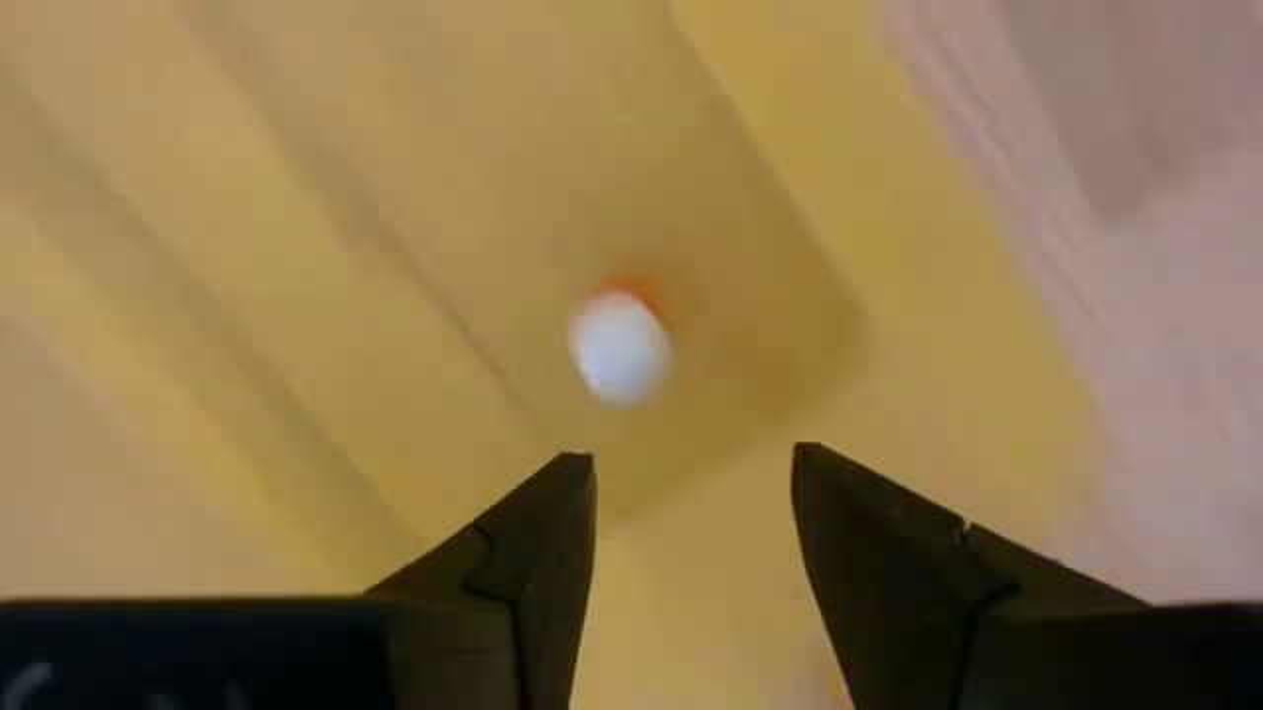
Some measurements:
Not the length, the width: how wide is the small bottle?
2.1 cm
